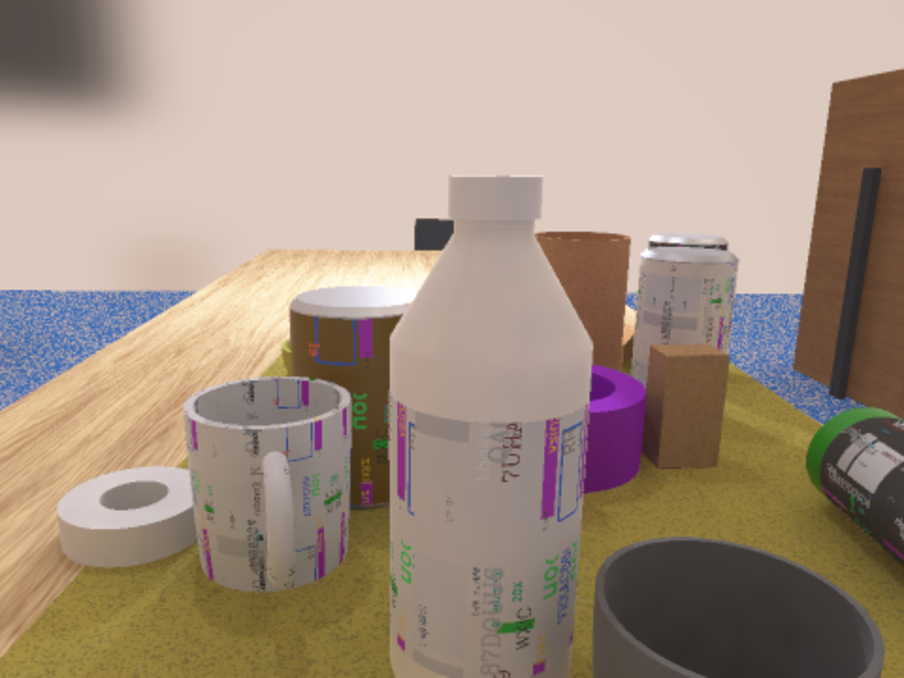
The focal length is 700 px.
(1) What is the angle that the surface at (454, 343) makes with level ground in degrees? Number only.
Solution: 59
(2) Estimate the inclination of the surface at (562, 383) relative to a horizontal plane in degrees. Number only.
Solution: 90
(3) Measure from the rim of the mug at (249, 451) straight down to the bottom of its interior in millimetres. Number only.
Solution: 71
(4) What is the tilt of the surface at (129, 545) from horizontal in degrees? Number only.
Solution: 90
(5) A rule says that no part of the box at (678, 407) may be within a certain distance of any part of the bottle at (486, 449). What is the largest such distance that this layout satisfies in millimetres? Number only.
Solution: 174
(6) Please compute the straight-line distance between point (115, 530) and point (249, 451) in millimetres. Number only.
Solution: 85
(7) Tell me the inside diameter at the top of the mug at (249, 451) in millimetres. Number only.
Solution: 65
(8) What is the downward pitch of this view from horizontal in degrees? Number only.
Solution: 14
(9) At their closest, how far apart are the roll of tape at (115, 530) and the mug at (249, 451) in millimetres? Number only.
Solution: 6
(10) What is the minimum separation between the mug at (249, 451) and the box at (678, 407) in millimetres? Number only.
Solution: 197
